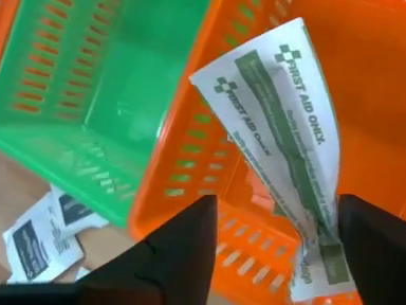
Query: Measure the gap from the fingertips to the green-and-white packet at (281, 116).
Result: Something like 31 mm.
